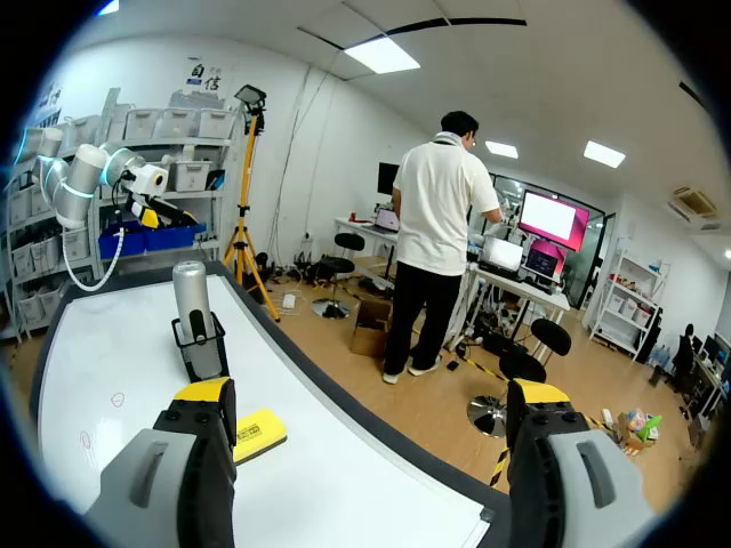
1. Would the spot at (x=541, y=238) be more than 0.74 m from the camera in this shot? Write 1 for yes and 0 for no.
1
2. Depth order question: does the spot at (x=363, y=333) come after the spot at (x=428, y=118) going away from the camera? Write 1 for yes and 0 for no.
0
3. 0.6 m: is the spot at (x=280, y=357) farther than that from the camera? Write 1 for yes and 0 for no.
0
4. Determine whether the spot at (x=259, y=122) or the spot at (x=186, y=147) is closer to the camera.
the spot at (x=186, y=147)
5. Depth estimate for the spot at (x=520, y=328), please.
roughly 2.54 m
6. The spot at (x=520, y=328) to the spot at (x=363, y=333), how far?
roughly 2.12 m
